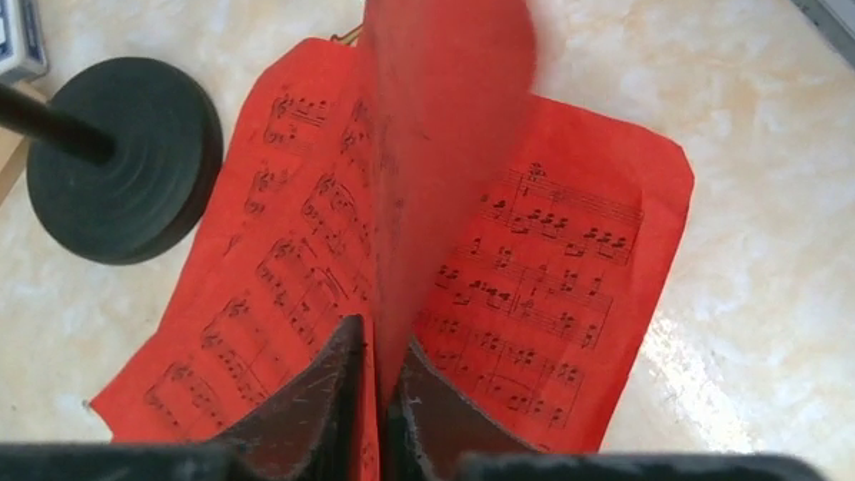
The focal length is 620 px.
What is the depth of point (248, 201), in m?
0.296
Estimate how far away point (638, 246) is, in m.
0.248
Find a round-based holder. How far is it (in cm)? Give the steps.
Pixel: (122, 206)
Opposite edges: (85, 258), (163, 63)
Apparent size = sqrt((163 - 85)^2 + (258 - 63)^2) = 210 px
True size ≈ 10.6 cm
Depth = focal length * true size / apparent size = 620 * 10.6 / 210 = 31.3 cm
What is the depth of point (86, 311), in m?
0.319
